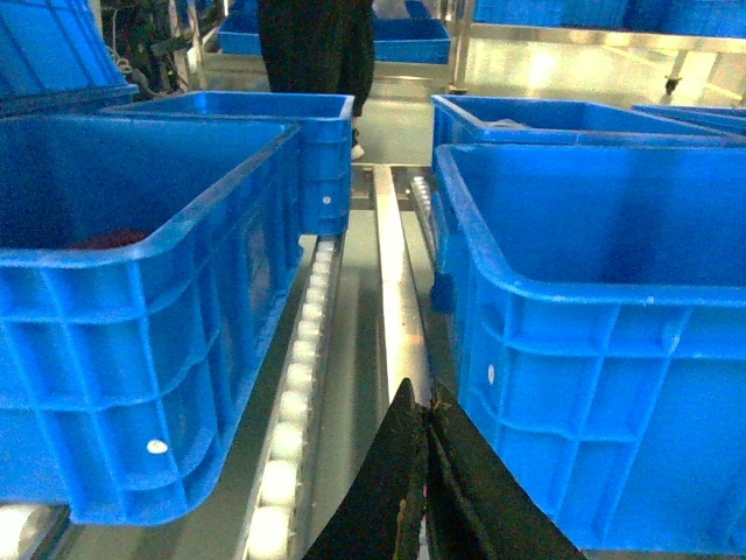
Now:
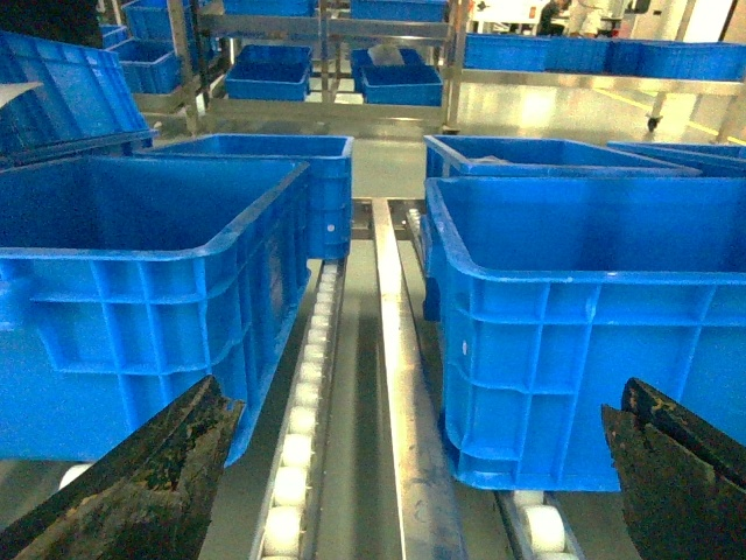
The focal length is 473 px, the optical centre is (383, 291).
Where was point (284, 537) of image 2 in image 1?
out of view
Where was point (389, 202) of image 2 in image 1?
[392, 169]
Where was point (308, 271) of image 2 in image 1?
[300, 249]
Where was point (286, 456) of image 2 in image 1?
[265, 491]
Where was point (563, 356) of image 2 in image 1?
[626, 396]
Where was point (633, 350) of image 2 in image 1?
[721, 390]
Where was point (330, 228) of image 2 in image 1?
[326, 200]
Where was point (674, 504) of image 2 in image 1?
on the gripper
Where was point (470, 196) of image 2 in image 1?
[489, 168]
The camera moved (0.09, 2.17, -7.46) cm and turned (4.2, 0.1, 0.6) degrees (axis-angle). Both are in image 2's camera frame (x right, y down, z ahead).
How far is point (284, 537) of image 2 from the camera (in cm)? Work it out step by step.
Same point in image 1: out of view, so can't triangulate
Depth ≈ 30.2 cm
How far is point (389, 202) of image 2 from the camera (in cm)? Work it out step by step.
Same point in image 1: (392, 169)
Lens distortion: small
Without the rotation = (392, 169) rotated by (-4.2, -0.1, -0.6) degrees = (390, 205)
Parallax in y = 205 - 202 = 3 px, too small to triangulate
Depth ≈ 101.5 cm
